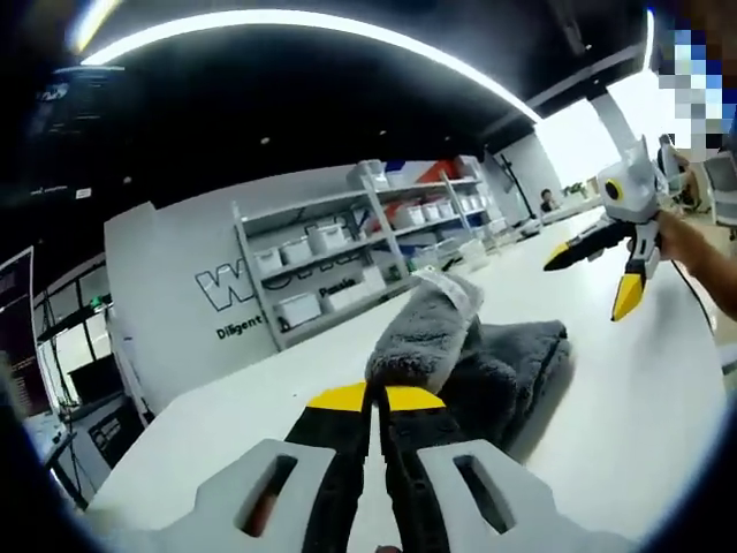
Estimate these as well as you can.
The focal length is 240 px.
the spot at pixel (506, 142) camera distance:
5.13 m
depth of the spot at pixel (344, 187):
3.44 m
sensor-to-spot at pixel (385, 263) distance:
3.27 m
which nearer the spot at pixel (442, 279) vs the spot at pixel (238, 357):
the spot at pixel (442, 279)
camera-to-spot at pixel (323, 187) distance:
3.22 m
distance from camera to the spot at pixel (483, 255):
1.04 m
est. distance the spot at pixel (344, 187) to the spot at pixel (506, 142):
4.89 m
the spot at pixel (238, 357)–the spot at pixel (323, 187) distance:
2.44 m
